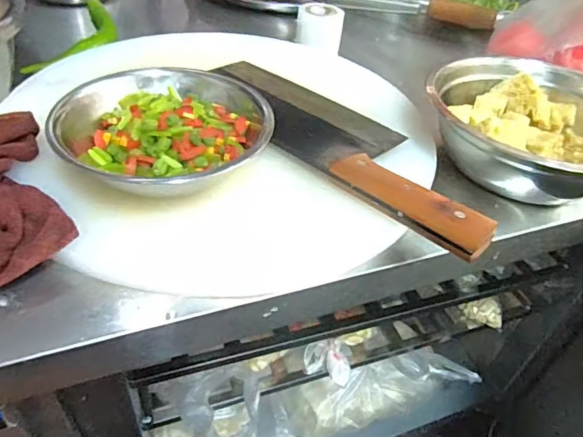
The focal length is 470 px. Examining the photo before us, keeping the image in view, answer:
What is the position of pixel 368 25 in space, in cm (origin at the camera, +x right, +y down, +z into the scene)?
(12.8, -31.9, 78.2)

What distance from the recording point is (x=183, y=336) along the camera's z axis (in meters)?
0.55

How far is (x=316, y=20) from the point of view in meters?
0.55

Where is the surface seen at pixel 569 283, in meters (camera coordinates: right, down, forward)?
(0.422, 0.099, 0.719)

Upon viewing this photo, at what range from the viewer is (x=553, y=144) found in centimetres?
39.6

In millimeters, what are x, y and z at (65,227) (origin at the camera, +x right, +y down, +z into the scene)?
(-138, 6, 289)

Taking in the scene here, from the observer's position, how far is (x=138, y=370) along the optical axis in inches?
20.63

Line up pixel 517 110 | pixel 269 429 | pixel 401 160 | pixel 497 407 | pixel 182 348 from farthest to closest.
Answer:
pixel 497 407, pixel 269 429, pixel 182 348, pixel 517 110, pixel 401 160

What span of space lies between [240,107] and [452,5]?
422mm

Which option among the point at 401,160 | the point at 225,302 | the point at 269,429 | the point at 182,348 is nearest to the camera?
the point at 225,302

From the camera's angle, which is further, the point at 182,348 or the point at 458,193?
the point at 182,348

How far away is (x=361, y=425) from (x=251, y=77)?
601mm

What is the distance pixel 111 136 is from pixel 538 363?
0.78m

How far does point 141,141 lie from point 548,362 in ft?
2.50

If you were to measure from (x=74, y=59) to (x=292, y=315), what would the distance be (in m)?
0.34

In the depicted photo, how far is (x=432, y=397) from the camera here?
0.86 m

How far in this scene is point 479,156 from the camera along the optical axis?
39.1 centimetres

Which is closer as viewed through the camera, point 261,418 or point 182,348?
point 182,348

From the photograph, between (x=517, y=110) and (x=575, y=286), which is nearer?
(x=517, y=110)

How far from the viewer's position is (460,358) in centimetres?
95.9

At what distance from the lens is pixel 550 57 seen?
0.47m

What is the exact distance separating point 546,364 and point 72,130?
0.80m

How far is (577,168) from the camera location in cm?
36.1
